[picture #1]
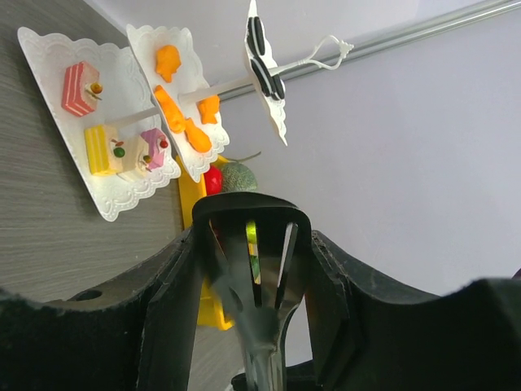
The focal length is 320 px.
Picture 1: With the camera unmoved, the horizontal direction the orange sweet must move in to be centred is right.
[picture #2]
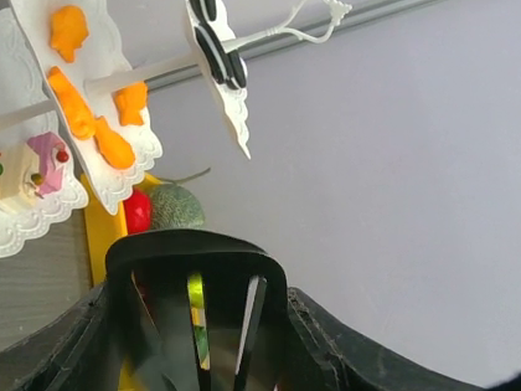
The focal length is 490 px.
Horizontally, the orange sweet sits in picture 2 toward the left.
